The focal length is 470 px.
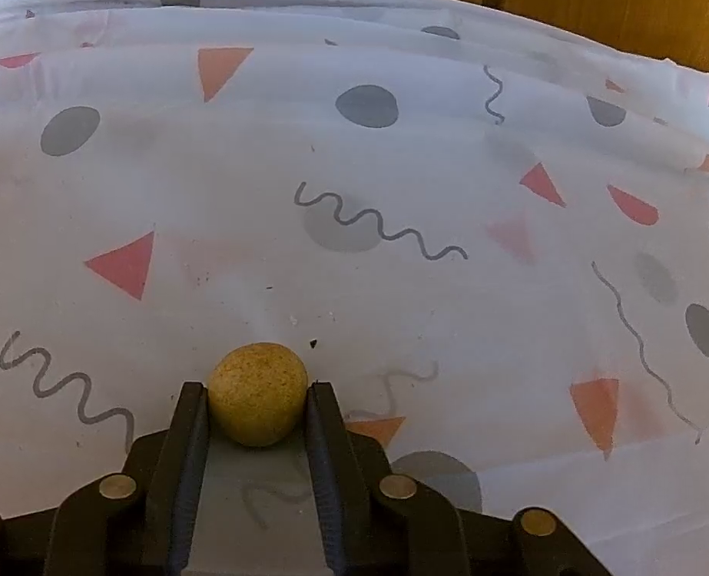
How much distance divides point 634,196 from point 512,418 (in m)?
0.16

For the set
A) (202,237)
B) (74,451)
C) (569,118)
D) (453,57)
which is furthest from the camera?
(453,57)

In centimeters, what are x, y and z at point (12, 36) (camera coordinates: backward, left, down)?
(-22.5, 22.4, -17.5)

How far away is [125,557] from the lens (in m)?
0.06

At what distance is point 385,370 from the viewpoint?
0.14 m

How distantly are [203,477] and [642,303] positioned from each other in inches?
7.06

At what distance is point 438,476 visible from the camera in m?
0.12

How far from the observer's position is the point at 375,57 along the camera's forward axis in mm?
204

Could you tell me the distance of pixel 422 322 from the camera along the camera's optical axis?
0.15 metres

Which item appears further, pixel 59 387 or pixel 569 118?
pixel 569 118

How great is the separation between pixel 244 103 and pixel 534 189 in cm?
13.9

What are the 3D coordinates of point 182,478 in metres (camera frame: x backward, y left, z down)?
(-0.078, 0.030, 0.036)

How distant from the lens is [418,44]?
10.56 inches

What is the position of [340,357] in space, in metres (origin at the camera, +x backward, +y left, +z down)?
(-0.137, 0.004, 0.020)

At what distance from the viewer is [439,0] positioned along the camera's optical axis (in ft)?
1.00

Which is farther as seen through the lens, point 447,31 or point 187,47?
point 447,31

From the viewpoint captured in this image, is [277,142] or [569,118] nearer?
[277,142]

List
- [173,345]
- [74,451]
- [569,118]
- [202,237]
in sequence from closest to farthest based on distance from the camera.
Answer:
[74,451]
[173,345]
[202,237]
[569,118]

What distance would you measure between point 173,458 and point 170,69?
17.8cm

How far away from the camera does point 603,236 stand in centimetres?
19.6

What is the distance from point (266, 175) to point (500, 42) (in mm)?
230

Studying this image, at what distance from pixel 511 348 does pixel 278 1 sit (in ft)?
0.92

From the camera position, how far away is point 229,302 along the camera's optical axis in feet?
0.46
